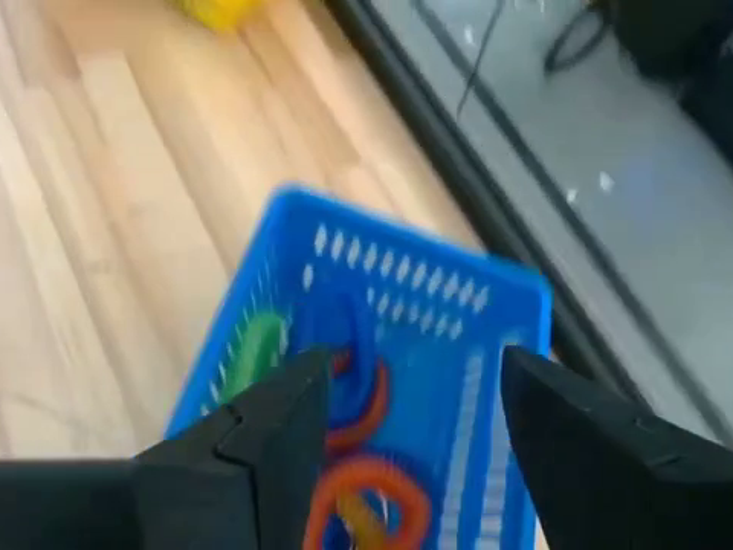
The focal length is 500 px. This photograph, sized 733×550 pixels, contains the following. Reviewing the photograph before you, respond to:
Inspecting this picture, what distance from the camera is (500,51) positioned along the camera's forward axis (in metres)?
1.77

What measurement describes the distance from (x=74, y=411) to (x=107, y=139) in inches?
5.08

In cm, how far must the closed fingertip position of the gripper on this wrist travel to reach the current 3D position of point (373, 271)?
9.6

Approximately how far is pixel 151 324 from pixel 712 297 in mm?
1732

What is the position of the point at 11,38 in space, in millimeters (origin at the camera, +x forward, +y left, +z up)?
(251, 178, 118)

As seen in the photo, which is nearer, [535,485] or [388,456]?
[535,485]

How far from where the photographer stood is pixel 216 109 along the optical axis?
26.5 centimetres

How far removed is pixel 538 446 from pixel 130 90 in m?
0.26

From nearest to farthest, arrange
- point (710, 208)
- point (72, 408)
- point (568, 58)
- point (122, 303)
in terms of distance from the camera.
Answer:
point (72, 408) < point (122, 303) < point (710, 208) < point (568, 58)

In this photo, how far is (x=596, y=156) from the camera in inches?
64.78

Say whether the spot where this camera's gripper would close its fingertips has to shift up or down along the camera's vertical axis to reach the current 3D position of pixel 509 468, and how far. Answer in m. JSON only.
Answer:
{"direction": "down", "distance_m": 0.047}

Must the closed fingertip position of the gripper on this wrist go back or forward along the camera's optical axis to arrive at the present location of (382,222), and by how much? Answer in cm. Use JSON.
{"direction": "forward", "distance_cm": 7.6}

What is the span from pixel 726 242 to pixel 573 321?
1.79 metres

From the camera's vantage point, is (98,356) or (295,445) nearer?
(295,445)

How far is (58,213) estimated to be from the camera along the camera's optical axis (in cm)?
21.7

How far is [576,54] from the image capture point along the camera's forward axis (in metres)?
1.84

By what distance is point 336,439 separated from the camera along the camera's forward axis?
0.20 metres

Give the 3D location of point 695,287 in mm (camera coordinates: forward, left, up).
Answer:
(1488, -1014, -40)

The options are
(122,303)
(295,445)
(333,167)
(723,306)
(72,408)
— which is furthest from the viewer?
(723,306)

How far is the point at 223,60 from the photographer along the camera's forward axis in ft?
0.93

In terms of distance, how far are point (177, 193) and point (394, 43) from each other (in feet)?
0.53

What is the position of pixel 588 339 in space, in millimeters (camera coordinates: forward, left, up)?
(241, -110, -32)

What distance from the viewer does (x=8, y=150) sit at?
8.82 inches

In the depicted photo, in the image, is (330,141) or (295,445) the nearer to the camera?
(295,445)

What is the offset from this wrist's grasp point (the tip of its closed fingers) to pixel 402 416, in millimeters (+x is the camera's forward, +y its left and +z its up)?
(104, -2, -42)

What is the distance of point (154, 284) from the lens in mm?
214
